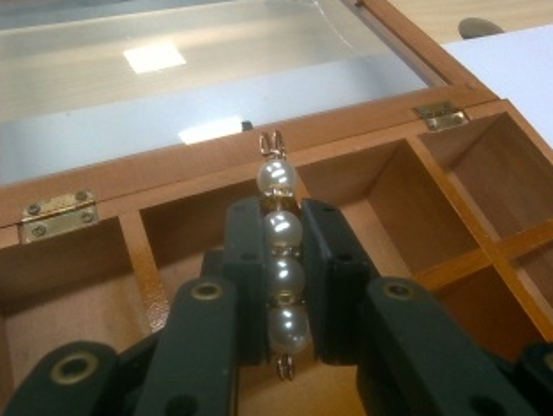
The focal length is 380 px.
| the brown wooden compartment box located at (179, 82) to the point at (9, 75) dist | 10.6 cm |
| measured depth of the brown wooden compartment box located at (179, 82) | 24.7 cm |
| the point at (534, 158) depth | 19.5 cm |
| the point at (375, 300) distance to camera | 6.9 cm |
